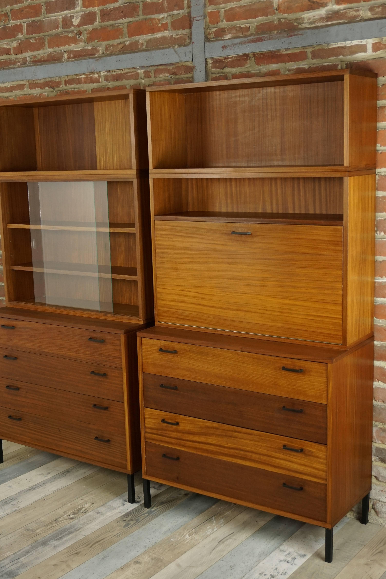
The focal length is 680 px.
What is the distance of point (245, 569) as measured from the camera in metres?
2.72

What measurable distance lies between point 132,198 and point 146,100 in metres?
0.59

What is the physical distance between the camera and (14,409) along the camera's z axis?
3.67m

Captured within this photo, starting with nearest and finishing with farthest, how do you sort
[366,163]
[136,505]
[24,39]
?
[366,163] → [136,505] → [24,39]

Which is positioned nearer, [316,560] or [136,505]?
[316,560]

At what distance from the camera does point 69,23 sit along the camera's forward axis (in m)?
3.71

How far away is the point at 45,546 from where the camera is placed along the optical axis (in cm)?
293

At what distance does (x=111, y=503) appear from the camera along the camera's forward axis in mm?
3294

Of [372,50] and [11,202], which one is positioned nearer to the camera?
[372,50]

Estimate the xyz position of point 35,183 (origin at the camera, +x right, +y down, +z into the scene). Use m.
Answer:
(-0.83, -0.56, 3.56)

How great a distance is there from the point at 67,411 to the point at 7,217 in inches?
44.2

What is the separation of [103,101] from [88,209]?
61cm

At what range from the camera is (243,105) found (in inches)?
123

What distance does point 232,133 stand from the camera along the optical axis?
3.18 meters

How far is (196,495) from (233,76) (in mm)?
2036

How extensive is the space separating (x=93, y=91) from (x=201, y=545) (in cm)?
239

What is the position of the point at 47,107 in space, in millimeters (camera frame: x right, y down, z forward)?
(-808, -1012, 3757)

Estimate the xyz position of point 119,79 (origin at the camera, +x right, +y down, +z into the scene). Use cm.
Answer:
(-39, -111, 358)

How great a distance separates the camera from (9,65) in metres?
4.01

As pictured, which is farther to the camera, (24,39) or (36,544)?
(24,39)

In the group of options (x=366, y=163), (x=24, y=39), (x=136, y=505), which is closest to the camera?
(x=366, y=163)

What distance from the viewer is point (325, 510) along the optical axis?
2.68 metres

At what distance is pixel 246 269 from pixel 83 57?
1659 mm
